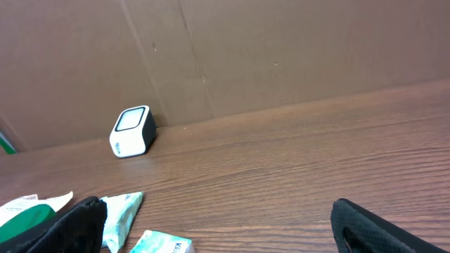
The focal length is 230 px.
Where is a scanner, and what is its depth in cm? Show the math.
Location: (134, 131)
Edge pixels: (109, 139), (156, 125)
Size in pixels = √((156 − 109)² + (139 − 125)²) = 49 px
Actual size ≈ 12.7 cm
Distance from the camera = focal length × actual size / size in pixels = 230 × 12.7 / 49 = 59.6 cm
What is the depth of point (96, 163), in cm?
59.2
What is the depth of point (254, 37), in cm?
54.5
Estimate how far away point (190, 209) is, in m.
0.358
